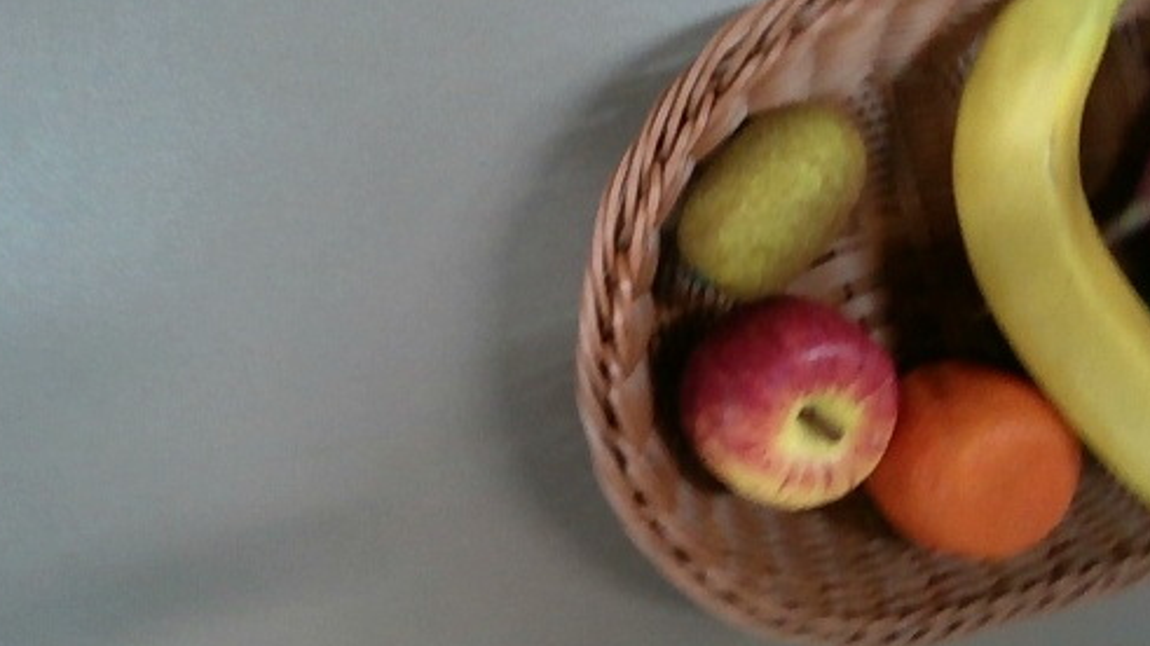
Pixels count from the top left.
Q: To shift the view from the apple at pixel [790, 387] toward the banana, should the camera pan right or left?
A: right
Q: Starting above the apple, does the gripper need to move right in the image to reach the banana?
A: yes
